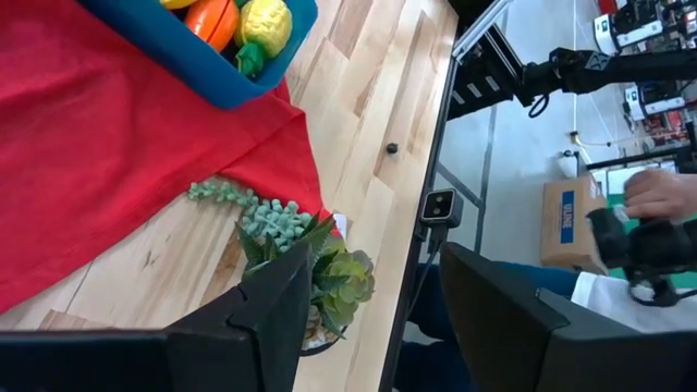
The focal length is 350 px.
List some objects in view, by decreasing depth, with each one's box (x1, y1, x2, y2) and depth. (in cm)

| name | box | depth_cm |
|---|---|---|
| cardboard box | [541, 175, 608, 274] | 286.8 |
| small black camera | [420, 188, 464, 229] | 46.6 |
| yellow toy pineapple | [234, 0, 293, 76] | 31.4 |
| green succulent plant | [187, 181, 311, 252] | 28.2 |
| red cloth | [0, 0, 322, 311] | 25.1 |
| blue plastic bin | [78, 0, 318, 108] | 25.1 |
| green succulent plant | [311, 250, 375, 336] | 25.1 |

